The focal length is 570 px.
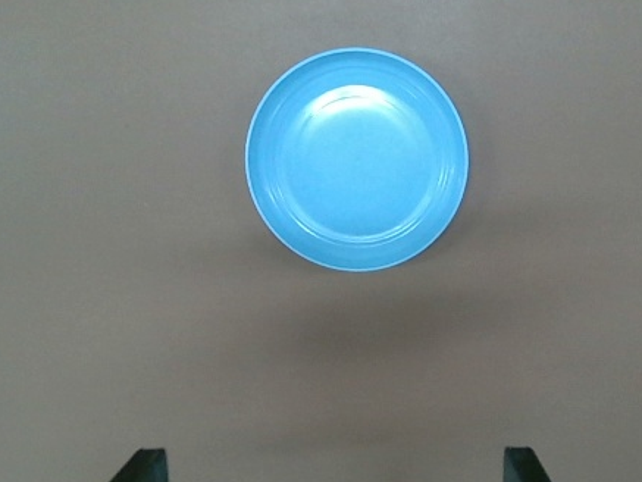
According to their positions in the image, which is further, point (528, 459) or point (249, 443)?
point (249, 443)

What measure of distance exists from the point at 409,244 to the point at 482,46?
0.617ft

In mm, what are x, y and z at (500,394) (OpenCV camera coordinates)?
(182, 156, 562)

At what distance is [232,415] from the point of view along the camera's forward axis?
0.596 metres

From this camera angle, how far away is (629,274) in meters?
0.523

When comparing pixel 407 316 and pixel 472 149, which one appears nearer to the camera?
pixel 472 149

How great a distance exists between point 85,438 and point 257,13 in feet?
1.521

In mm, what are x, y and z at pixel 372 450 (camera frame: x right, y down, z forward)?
(54, 219, 590)

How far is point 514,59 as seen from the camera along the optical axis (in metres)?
0.492

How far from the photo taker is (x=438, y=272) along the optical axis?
1.776ft

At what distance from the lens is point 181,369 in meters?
0.590

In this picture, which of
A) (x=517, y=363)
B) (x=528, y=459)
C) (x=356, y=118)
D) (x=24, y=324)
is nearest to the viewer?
(x=528, y=459)

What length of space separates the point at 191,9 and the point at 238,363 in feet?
1.101

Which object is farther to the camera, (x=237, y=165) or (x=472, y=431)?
(x=472, y=431)

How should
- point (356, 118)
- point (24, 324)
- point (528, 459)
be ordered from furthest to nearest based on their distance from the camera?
point (24, 324), point (356, 118), point (528, 459)

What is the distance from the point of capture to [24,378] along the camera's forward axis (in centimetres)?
61.0

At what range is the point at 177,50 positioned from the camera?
1.705ft

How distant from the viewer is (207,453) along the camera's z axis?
609mm

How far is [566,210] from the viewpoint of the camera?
1.694 feet

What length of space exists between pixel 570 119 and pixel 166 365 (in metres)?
0.458

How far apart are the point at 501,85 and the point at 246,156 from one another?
9.30 inches

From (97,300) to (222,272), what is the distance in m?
0.129

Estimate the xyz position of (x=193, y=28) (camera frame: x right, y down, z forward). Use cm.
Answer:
(-11.2, -18.8, 51.4)
